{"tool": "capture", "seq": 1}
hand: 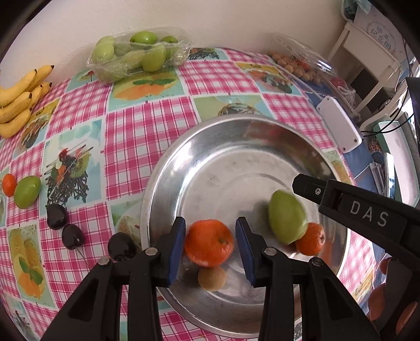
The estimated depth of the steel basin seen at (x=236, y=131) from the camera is 175 mm.
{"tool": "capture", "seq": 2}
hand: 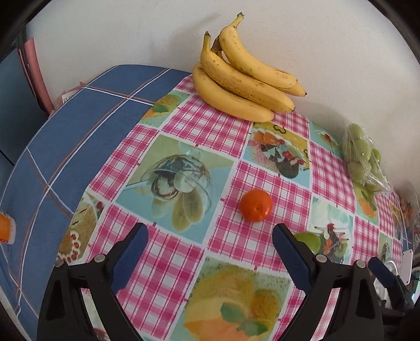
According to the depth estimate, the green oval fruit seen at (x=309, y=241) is 148 mm from the camera.
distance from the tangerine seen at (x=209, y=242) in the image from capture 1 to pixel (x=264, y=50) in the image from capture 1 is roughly 486 mm
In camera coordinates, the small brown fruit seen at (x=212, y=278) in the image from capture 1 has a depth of 117 mm.
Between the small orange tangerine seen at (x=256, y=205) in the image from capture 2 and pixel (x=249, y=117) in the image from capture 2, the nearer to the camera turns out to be the small orange tangerine seen at (x=256, y=205) in the image from capture 2.
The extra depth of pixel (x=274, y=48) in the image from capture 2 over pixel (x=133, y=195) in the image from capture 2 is 41 mm.
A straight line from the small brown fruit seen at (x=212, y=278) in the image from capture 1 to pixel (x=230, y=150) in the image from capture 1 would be 136 mm long.
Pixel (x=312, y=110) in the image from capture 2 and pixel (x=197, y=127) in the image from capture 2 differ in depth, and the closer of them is pixel (x=197, y=127) in the image from capture 2.
